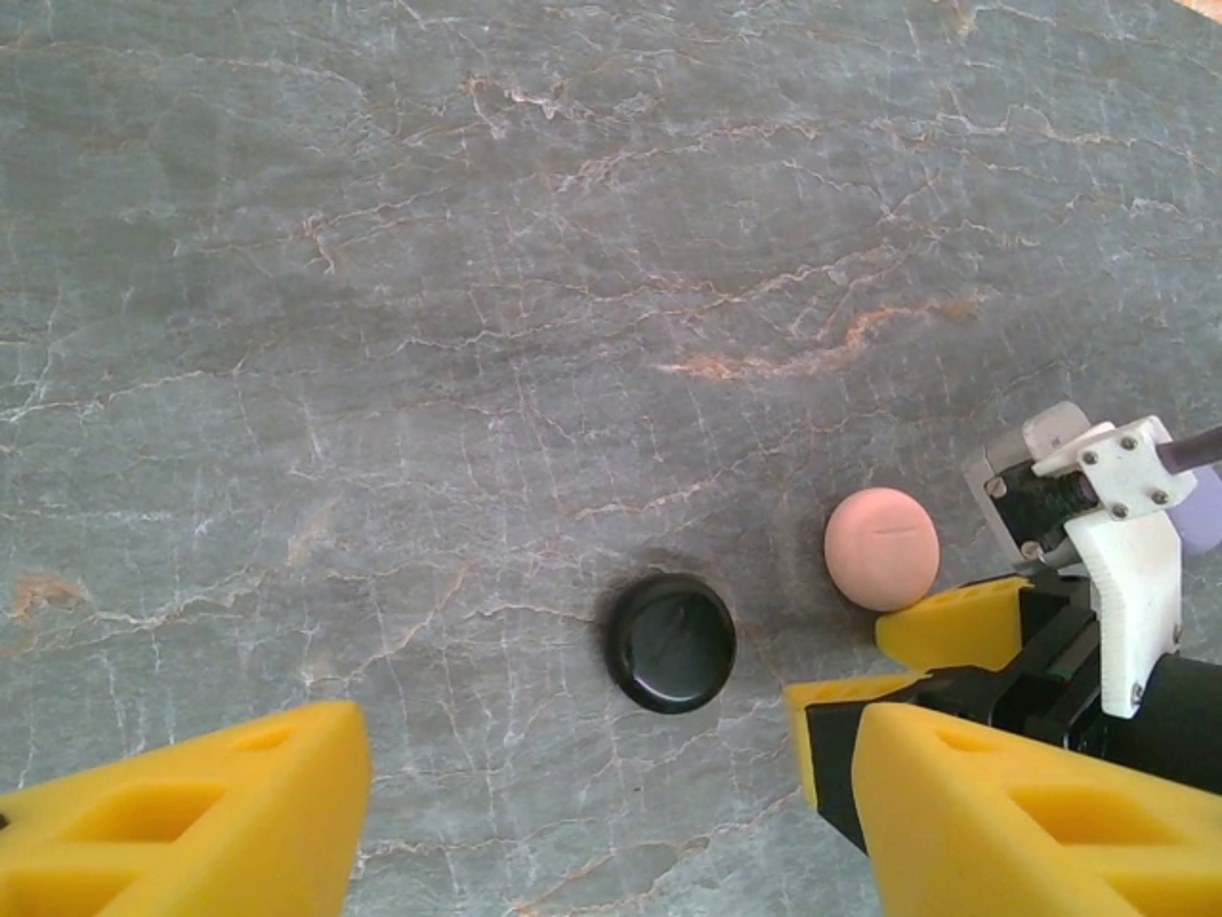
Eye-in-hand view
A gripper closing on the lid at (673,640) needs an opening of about 4.8 centimeters.
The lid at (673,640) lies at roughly 26.2 centimeters from the camera.
